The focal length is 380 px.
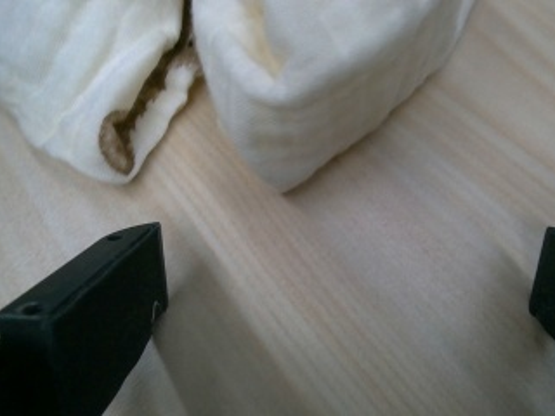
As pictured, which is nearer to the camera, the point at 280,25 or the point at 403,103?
the point at 280,25

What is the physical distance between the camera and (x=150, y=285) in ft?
0.255

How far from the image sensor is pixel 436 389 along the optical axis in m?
0.087

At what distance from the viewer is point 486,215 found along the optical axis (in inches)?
3.96

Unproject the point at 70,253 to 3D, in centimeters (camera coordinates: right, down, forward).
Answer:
(-5.6, 1.2, 10.7)

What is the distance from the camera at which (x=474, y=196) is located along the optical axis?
103mm

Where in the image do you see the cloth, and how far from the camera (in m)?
(316, 78), 0.077 m

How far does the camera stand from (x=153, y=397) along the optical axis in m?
0.092

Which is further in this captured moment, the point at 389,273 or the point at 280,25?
the point at 389,273

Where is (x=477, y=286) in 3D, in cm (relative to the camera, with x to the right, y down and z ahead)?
(5.2, 2.1, 9.4)

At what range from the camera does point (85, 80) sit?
0.372 feet

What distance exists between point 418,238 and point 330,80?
5.0 centimetres

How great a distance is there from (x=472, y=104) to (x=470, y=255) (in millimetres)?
49

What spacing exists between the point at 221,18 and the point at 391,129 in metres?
0.057

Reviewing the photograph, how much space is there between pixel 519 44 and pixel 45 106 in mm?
152

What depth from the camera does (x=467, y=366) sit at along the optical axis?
8.8cm

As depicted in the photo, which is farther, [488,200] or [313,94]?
[488,200]

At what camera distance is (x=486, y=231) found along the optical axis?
9.9cm
